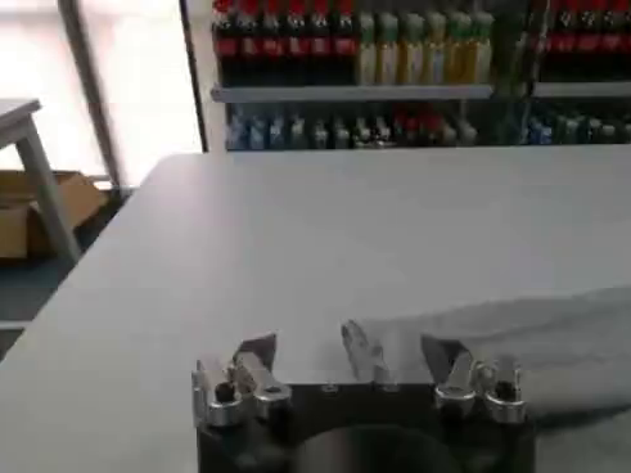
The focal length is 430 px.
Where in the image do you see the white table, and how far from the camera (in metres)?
(301, 246), 0.427 metres

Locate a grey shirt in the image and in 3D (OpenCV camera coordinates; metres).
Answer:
[595,339], at (0.202, 0.075, 0.298)

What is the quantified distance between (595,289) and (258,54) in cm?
117.0

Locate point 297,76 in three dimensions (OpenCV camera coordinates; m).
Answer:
(-0.055, -0.496, 1.324)

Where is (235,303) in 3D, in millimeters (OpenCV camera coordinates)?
(-66, 56, 353)

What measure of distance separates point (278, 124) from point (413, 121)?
45.0 centimetres

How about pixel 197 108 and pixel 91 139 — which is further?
pixel 91 139

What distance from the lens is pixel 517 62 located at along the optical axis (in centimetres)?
120.4

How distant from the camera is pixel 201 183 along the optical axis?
0.56 m

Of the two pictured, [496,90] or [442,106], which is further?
[442,106]

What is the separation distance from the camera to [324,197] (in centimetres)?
52.1

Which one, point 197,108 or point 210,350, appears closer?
point 210,350

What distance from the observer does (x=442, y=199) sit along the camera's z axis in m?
0.51

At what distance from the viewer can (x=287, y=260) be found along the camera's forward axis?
405mm

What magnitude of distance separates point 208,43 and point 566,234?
3.917 feet

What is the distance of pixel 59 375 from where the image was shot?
291 mm

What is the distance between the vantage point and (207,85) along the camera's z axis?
52.12 inches

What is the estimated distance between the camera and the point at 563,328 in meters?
0.31

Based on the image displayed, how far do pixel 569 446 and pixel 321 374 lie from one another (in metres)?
0.15
